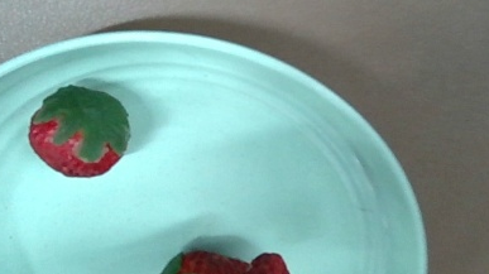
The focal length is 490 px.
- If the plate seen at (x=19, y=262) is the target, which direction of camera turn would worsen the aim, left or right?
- Right.
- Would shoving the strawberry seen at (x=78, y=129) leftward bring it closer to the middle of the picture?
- No.
